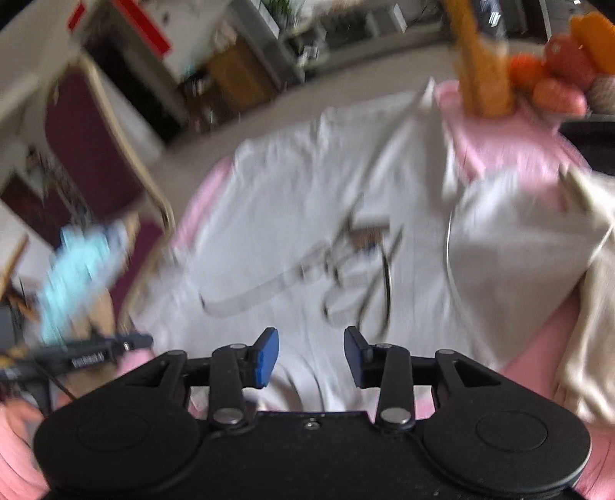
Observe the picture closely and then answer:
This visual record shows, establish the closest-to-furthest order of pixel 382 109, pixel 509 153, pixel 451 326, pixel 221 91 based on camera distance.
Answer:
1. pixel 451 326
2. pixel 509 153
3. pixel 382 109
4. pixel 221 91

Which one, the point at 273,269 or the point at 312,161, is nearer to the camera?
the point at 273,269

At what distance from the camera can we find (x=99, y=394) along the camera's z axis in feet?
0.174

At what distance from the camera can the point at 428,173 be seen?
0.307 metres

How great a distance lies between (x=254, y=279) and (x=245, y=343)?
0.081 m

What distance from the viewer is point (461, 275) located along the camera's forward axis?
0.223 metres

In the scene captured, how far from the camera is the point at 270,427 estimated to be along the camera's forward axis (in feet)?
0.177

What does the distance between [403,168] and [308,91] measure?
6.110ft

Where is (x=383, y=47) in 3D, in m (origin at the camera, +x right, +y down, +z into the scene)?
(0.515, -1.627, 1.628)

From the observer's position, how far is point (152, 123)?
2935mm

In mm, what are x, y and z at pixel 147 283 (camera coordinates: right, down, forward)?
(-303, 28, 467)

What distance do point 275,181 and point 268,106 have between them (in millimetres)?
1906

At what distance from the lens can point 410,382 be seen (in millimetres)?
70

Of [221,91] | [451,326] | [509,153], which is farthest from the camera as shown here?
[221,91]

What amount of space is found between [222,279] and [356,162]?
9.54 inches

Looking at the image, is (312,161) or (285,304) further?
(312,161)

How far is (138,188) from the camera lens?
54.3 cm

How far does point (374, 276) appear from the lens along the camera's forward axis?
0.265 m

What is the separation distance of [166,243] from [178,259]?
0.328 ft

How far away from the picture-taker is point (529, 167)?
0.248m

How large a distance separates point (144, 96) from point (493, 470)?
4.031m

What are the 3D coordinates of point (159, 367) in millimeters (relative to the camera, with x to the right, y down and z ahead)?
(-47, 30, 75)

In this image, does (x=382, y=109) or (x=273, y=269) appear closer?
(x=273, y=269)
